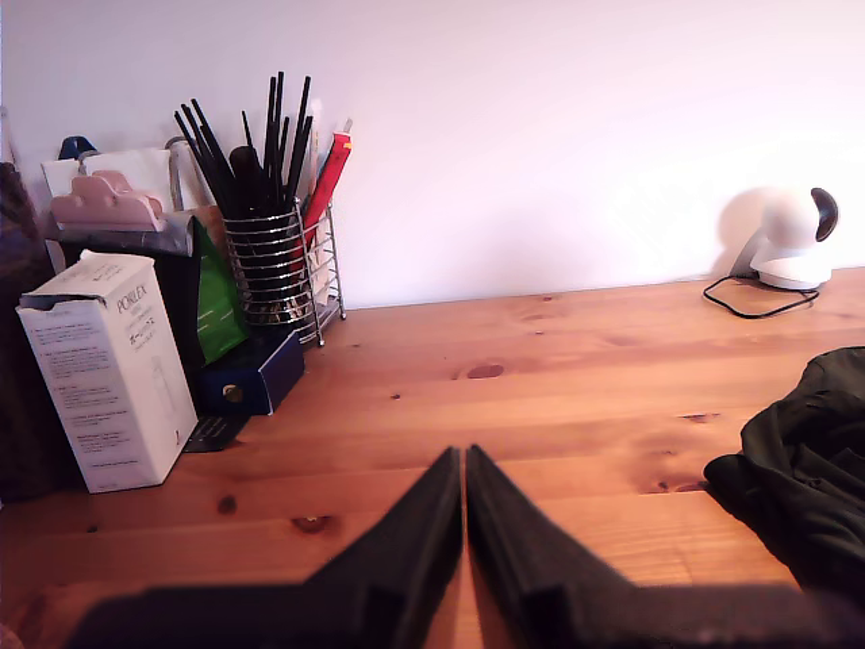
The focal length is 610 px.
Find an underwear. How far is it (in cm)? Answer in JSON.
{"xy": [798, 461], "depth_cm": 39.5}
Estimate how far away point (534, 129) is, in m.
0.71
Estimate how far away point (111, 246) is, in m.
0.48
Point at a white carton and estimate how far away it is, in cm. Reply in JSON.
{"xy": [112, 367], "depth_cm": 40.3}
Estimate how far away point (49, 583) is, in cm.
37.3
